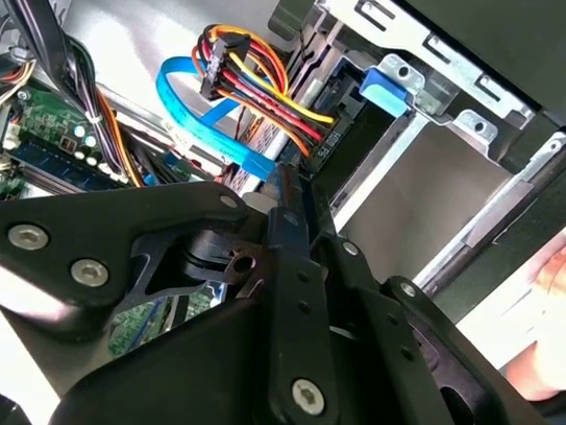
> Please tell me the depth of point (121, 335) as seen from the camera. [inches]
15.2
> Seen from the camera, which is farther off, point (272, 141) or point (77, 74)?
point (77, 74)
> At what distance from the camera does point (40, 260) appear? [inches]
2.7
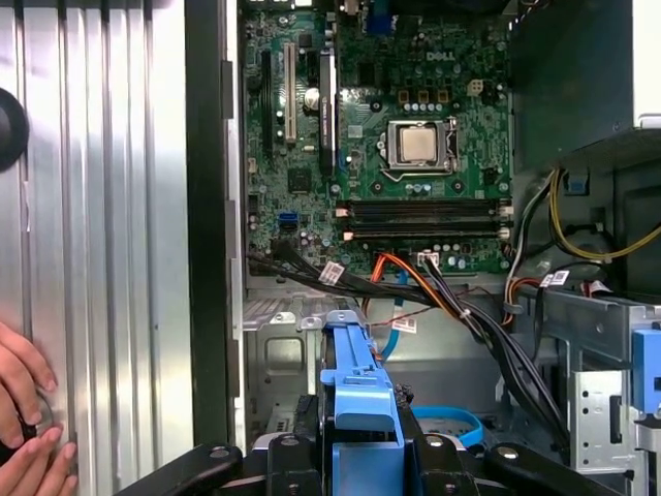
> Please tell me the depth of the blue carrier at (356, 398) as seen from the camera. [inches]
4.8
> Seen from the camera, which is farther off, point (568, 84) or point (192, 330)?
point (568, 84)
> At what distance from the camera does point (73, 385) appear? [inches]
15.3
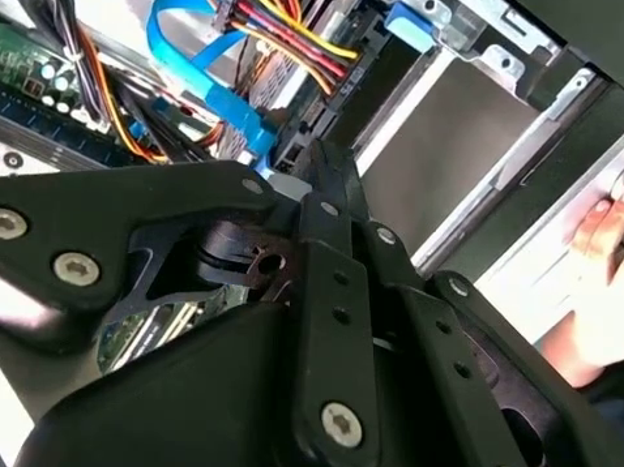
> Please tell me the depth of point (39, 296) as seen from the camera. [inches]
2.6
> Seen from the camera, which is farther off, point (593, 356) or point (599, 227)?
point (593, 356)
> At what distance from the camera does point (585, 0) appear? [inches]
6.1
